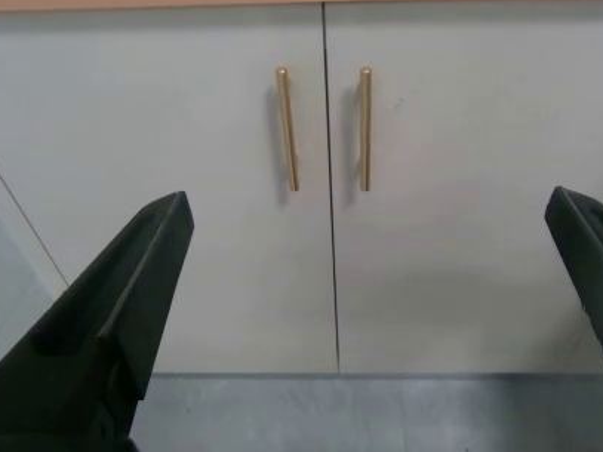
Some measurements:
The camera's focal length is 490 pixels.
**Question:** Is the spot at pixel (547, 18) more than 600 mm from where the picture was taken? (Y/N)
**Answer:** N.

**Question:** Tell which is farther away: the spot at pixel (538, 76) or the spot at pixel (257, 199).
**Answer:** The spot at pixel (257, 199).

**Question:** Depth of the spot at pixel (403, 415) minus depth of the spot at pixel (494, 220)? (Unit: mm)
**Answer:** About 340 mm.

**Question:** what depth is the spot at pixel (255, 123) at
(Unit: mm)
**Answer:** About 540 mm.

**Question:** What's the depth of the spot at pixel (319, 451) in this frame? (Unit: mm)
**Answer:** About 928 mm.

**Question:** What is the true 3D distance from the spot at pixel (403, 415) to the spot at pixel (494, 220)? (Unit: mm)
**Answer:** About 522 mm.

